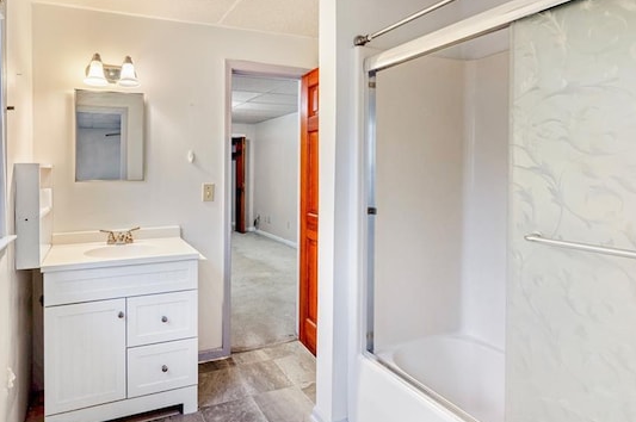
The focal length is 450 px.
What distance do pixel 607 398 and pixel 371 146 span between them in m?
1.30

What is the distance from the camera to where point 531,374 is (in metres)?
1.42

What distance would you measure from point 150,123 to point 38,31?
73cm

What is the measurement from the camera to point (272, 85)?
509 cm

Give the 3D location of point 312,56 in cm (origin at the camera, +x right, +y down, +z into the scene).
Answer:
(-4, -106, 312)

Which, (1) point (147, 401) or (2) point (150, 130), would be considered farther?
(2) point (150, 130)

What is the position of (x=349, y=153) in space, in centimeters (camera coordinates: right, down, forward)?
(14, -27, 208)

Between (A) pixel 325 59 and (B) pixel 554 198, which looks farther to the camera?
(A) pixel 325 59

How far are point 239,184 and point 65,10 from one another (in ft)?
22.6

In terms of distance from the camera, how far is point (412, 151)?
228 centimetres

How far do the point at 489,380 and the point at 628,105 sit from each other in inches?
59.0

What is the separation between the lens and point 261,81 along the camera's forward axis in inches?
195

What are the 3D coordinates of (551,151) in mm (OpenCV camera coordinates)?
(704, -177, 1386)

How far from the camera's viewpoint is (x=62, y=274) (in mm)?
1990

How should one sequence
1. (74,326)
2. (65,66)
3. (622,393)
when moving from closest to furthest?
(622,393), (74,326), (65,66)

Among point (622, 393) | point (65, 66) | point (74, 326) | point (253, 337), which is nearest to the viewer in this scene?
point (622, 393)

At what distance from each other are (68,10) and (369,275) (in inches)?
86.2

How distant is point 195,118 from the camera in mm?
2832

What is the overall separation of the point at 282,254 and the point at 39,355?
14.9ft

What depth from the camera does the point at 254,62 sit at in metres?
2.96

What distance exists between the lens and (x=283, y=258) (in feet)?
21.6

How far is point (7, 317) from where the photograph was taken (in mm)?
1736
